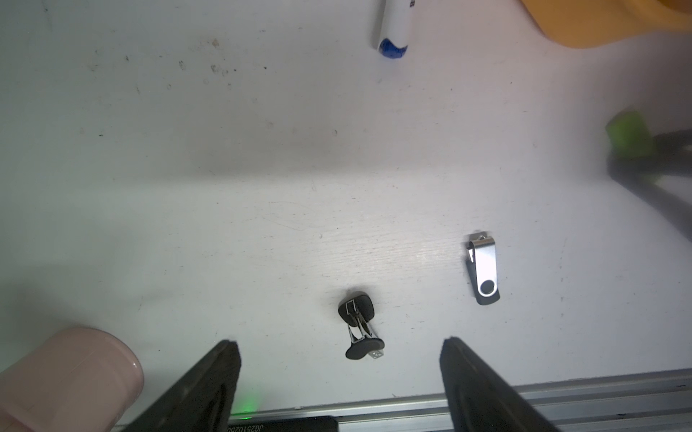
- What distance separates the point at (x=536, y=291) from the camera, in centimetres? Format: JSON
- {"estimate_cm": 21.5}
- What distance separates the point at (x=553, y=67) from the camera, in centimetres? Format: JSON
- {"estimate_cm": 17.1}
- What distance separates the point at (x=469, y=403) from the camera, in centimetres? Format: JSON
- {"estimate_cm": 7.8}
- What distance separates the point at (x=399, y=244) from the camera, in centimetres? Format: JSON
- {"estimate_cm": 20.1}
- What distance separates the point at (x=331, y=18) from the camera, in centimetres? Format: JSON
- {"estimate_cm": 16.0}
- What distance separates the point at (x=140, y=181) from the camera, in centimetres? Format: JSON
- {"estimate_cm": 18.3}
